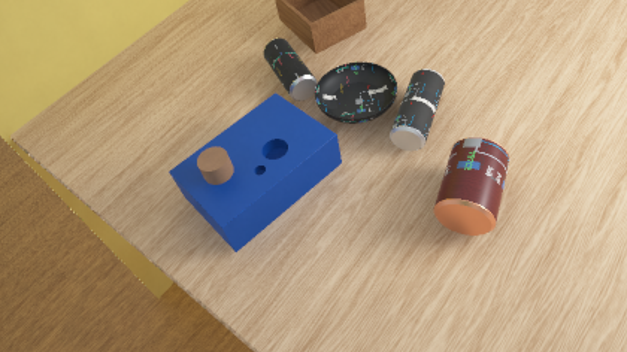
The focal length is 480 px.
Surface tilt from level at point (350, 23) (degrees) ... 90
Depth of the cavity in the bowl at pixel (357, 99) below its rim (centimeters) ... 3
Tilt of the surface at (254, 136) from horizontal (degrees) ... 0
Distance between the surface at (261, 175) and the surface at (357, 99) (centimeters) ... 24
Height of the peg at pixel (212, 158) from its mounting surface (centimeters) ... 3
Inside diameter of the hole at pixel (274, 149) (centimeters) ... 4
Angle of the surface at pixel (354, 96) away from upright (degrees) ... 90
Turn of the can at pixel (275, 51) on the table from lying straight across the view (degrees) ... 65
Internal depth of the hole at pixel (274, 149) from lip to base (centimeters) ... 2
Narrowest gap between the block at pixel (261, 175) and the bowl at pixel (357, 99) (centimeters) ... 4
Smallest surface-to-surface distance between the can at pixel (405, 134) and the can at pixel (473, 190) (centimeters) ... 4
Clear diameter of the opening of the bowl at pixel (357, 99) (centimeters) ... 13
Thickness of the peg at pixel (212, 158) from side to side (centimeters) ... 4
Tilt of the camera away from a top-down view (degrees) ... 38
